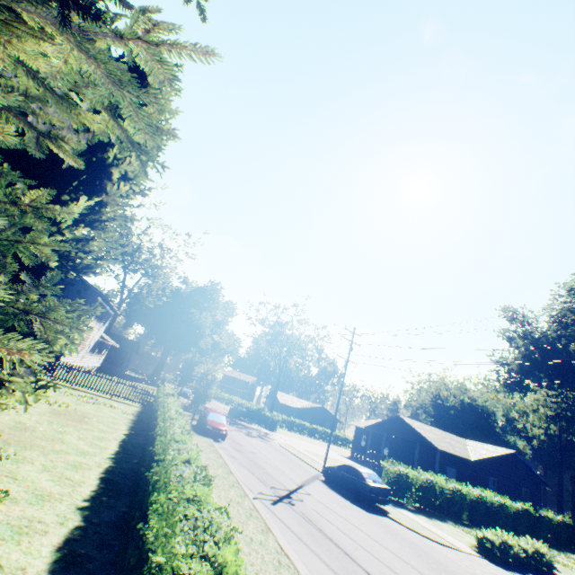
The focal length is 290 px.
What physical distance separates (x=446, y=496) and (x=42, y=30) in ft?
101

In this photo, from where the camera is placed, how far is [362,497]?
16.6 metres

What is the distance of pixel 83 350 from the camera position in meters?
32.6

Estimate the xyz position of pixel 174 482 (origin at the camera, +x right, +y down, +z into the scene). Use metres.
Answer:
(-2.11, 3.66, 5.39)

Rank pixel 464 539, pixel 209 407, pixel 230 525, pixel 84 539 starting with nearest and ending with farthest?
pixel 230 525, pixel 84 539, pixel 464 539, pixel 209 407

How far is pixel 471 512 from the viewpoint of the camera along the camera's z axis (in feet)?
74.1

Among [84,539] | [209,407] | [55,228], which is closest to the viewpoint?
[84,539]

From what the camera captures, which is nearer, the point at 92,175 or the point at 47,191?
the point at 47,191

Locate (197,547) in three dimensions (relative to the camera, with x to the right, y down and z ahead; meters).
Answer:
(-1.19, 3.42, 3.78)

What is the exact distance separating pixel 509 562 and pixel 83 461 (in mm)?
20157

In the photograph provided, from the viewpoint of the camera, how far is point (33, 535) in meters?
5.50

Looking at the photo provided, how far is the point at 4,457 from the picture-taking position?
811cm

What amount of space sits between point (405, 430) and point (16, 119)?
1458 inches

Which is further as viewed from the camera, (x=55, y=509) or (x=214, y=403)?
(x=214, y=403)

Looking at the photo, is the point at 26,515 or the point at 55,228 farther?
the point at 55,228

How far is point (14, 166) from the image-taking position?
32.7ft

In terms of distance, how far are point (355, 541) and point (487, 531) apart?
32.0ft

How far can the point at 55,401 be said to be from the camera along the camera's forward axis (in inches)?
657

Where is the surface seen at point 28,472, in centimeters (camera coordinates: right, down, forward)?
(-699, 498, 775)

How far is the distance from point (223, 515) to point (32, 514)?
4.91 meters

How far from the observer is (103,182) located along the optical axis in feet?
37.9

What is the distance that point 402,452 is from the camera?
36812mm

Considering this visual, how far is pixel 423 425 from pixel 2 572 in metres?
36.5
